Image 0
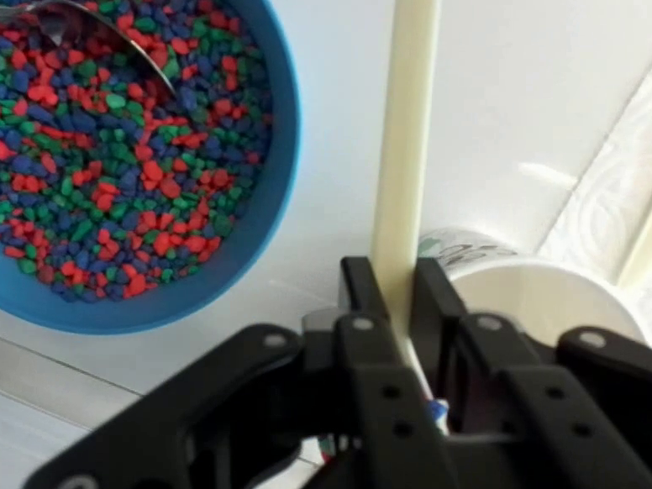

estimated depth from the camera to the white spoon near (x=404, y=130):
15.2 cm
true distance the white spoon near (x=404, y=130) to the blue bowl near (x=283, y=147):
10.4 cm
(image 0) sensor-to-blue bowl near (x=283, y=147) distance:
24.9 cm
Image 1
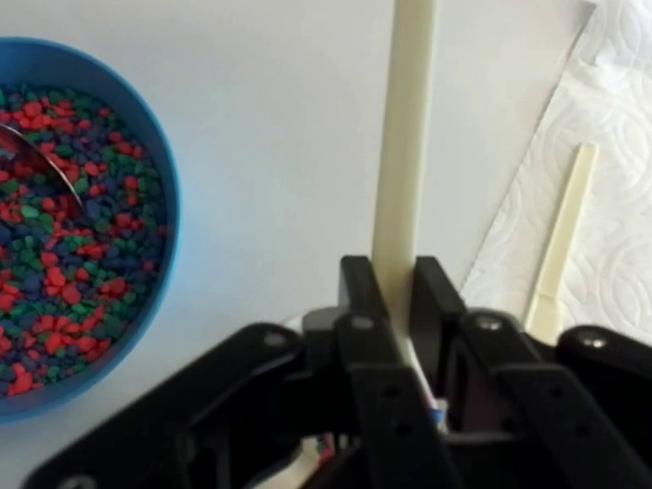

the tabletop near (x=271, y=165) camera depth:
33.5 cm
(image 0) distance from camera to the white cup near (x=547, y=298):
20.7 cm
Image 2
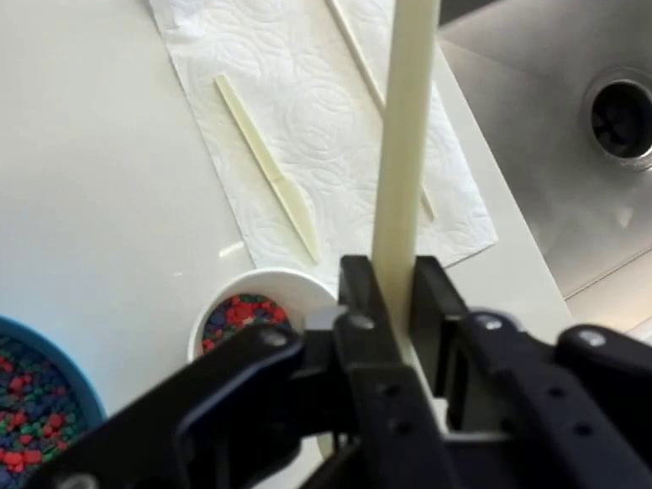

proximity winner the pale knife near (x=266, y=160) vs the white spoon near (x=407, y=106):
The white spoon
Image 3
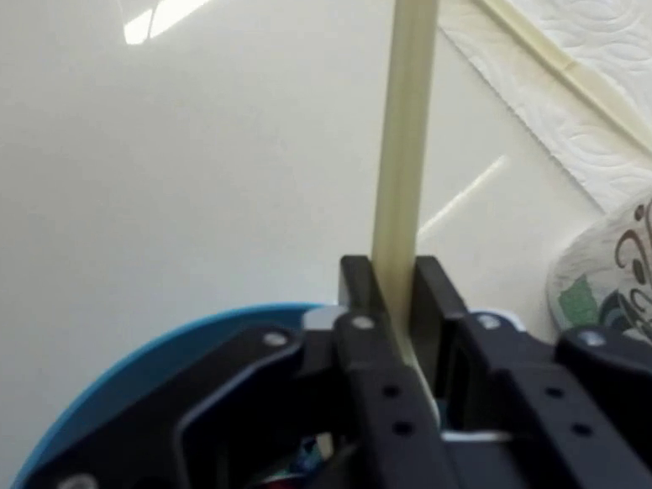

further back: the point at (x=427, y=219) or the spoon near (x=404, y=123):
The point at (x=427, y=219)
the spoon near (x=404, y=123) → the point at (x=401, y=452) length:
8.8 cm
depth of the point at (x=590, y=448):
8.8 cm
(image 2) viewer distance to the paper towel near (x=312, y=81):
44.8 cm
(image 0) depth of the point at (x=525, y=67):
29.1 cm
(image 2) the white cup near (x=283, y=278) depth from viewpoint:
33.3 cm
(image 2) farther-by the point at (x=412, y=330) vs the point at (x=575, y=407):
6.8 cm
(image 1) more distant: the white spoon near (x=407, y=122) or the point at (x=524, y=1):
The point at (x=524, y=1)
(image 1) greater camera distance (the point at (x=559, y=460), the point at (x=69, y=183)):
The point at (x=69, y=183)
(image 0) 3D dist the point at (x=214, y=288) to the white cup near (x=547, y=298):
12.7 cm
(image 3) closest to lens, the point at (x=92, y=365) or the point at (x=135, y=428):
The point at (x=135, y=428)
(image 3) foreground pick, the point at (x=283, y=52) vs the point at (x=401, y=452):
The point at (x=401, y=452)
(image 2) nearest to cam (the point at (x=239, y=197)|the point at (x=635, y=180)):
The point at (x=239, y=197)
